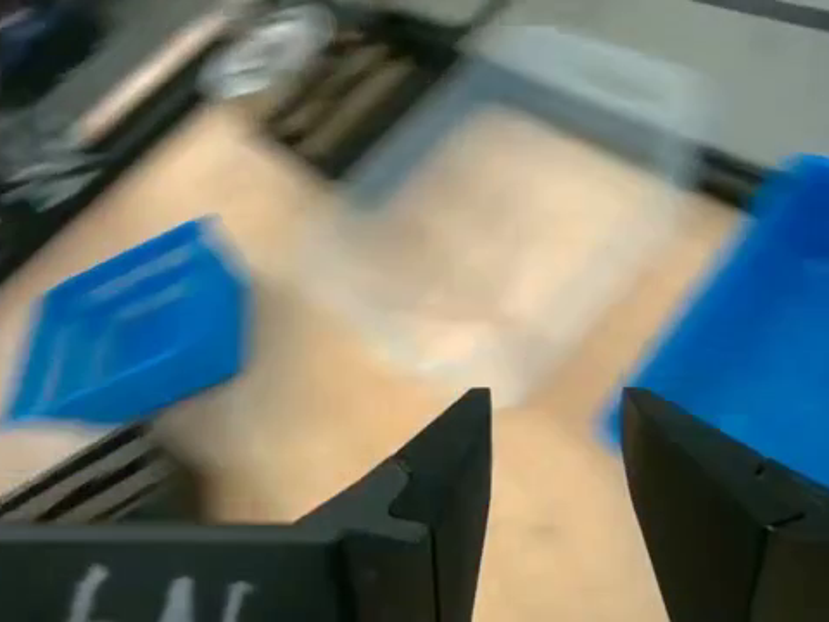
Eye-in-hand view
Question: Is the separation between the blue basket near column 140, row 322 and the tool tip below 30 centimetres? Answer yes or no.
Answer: No.

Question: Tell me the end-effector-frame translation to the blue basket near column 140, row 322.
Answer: 29.7 centimetres left, 10.5 centimetres down, 31.4 centimetres forward.

